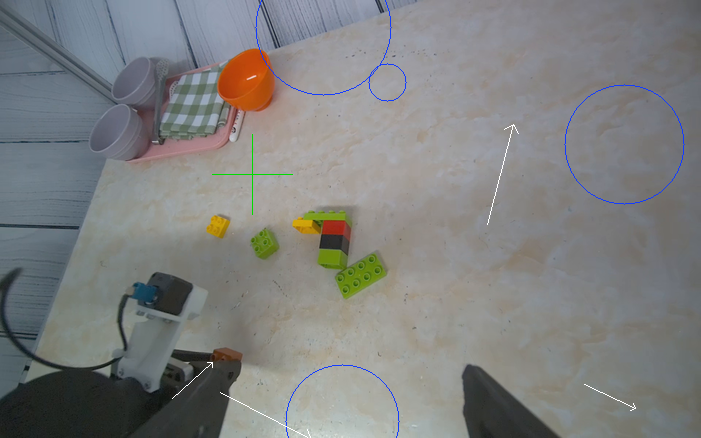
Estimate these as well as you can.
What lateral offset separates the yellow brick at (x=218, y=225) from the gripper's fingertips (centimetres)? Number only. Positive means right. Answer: -22.1
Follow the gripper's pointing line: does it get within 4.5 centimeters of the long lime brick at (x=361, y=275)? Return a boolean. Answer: False
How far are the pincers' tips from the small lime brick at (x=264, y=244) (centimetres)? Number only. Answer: 29.9
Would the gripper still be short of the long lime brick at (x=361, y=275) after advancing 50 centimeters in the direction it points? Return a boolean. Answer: False
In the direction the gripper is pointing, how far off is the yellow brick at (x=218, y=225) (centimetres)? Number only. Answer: 31.6
